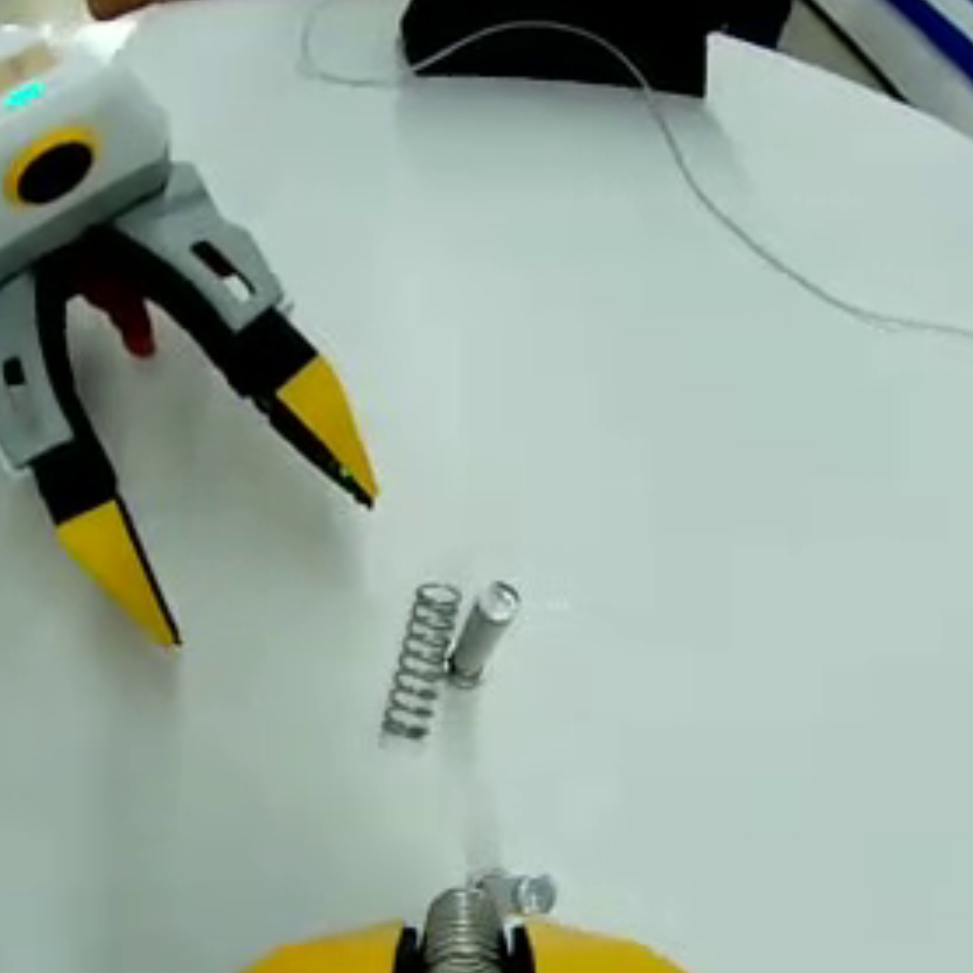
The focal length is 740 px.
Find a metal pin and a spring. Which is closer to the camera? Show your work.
Metal pin: at (495, 607), depth ≈ 19.8 cm
Spring: at (407, 712), depth ≈ 23.9 cm
Comparison: 19.8 < 23.9
Answer: metal pin
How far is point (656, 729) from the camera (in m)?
0.251
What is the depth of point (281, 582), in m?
0.251
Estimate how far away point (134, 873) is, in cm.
20.3
